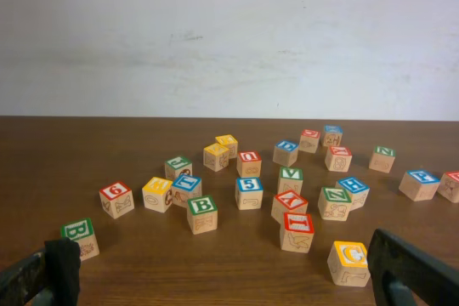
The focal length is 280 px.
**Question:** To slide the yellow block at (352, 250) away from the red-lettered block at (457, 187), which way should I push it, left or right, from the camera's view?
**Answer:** Left.

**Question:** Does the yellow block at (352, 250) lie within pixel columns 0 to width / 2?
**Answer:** No.

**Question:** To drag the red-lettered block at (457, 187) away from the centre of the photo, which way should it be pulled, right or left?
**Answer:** Right.

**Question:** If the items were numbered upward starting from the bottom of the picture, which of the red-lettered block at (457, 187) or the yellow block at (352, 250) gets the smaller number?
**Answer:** The yellow block.

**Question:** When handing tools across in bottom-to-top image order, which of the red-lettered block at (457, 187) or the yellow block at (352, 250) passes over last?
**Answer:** The red-lettered block.

